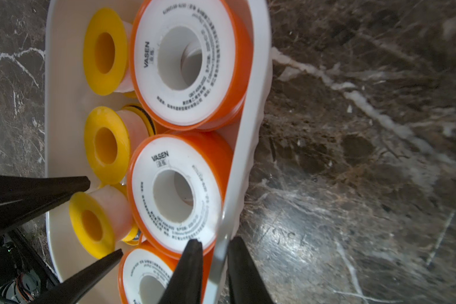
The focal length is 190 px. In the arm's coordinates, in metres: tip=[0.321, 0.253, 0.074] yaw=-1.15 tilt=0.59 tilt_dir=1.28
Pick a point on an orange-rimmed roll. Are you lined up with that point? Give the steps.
Orange-rimmed roll: at (179, 168)
Where the gripper would land: (215, 247)
Error right in the picture ≈ -0.027 m
Error up in the picture ≈ 0.032 m
Picture right, in the arm's axes = (cos(yaw), sin(yaw)) = (cos(-1.15), sin(-1.15)) = (0.408, -0.913)
Picture up, in the arm's axes = (-sin(yaw), cos(yaw)) = (0.913, 0.408)
Move = error right * picture right + error up * picture up = -0.027 * (0.408, -0.913) + 0.032 * (0.913, 0.408) = (0.018, 0.038) m
Target = tip + move = (0.321, 0.253) + (0.018, 0.038) = (0.339, 0.291) m
Distance to move = sqrt(0.018^2 + 0.038^2) = 0.042 m
Lined up (within 0.02 m)? 0.042 >= 0.02, so no
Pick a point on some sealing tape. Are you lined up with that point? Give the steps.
Sealing tape: at (100, 214)
Where the gripper would land: (215, 247)
Error right in the picture ≈ -0.100 m
Error up in the picture ≈ -0.009 m, ignoring height (the point only appears above the landing spot because of the viewpoint)
Picture right, in the arm's axes = (cos(yaw), sin(yaw)) = (cos(-1.15), sin(-1.15)) = (0.408, -0.913)
Picture up, in the arm's axes = (-sin(yaw), cos(yaw)) = (0.913, 0.408)
Move = error right * picture right + error up * picture up = -0.100 * (0.408, -0.913) + (-0.009) * (0.913, 0.408) = (-0.049, 0.088) m
Target = tip + move = (0.321, 0.253) + (-0.049, 0.088) = (0.272, 0.341) m
Distance to move = sqrt((-0.049)^2 + 0.088^2) = 0.101 m
Lined up (within 0.02 m)? 0.101 >= 0.02, so no
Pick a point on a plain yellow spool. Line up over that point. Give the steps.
Plain yellow spool: at (106, 43)
Where the gripper would land: (215, 247)
Error right in the picture ≈ -0.101 m
Error up in the picture ≈ 0.111 m
Picture right, in the arm's axes = (cos(yaw), sin(yaw)) = (cos(-1.15), sin(-1.15)) = (0.408, -0.913)
Picture up, in the arm's axes = (-sin(yaw), cos(yaw)) = (0.913, 0.408)
Move = error right * picture right + error up * picture up = -0.101 * (0.408, -0.913) + 0.111 * (0.913, 0.408) = (0.060, 0.138) m
Target = tip + move = (0.321, 0.253) + (0.060, 0.138) = (0.381, 0.391) m
Distance to move = sqrt(0.060^2 + 0.138^2) = 0.150 m
Lined up to begin with (within 0.02 m)? 0.150 >= 0.02, so no
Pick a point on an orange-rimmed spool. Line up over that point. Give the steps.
Orange-rimmed spool: at (143, 281)
Where the gripper would land: (215, 247)
Error right in the picture ≈ -0.066 m
Error up in the picture ≈ -0.052 m
Picture right, in the arm's axes = (cos(yaw), sin(yaw)) = (cos(-1.15), sin(-1.15)) = (0.408, -0.913)
Picture up, in the arm's axes = (-sin(yaw), cos(yaw)) = (0.913, 0.408)
Move = error right * picture right + error up * picture up = -0.066 * (0.408, -0.913) + (-0.052) * (0.913, 0.408) = (-0.074, 0.039) m
Target = tip + move = (0.321, 0.253) + (-0.074, 0.039) = (0.247, 0.292) m
Distance to move = sqrt((-0.074)^2 + 0.039^2) = 0.084 m
Lined up to begin with (within 0.02 m)? 0.084 >= 0.02, so no
